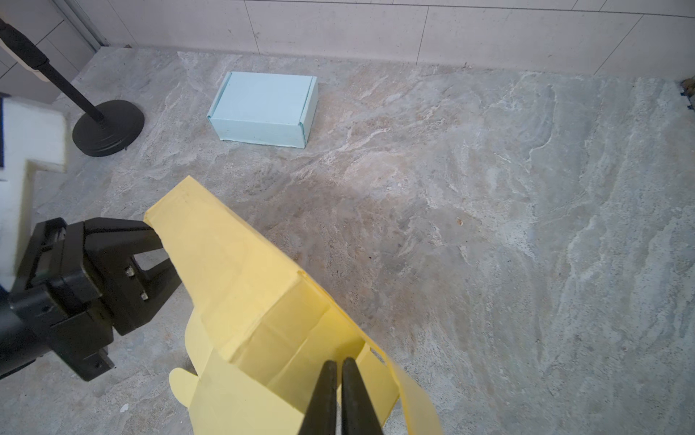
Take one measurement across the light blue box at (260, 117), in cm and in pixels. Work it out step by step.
Physical size: about 11.3 cm
Edges: (258, 143), (265, 73)
Size in the image = sqrt((265 - 258)^2 + (143 - 73)^2) = 70 px
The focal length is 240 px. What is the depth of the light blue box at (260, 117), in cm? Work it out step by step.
Distance = focal length * physical size / size in the image = 240 * 11.3 / 70 = 38.7 cm
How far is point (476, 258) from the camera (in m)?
0.308
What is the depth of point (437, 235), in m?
0.323
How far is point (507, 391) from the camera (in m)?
0.251
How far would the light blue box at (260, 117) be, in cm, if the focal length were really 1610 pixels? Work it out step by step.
Distance = focal length * physical size / size in the image = 1610 * 11.3 / 70 = 259.9 cm
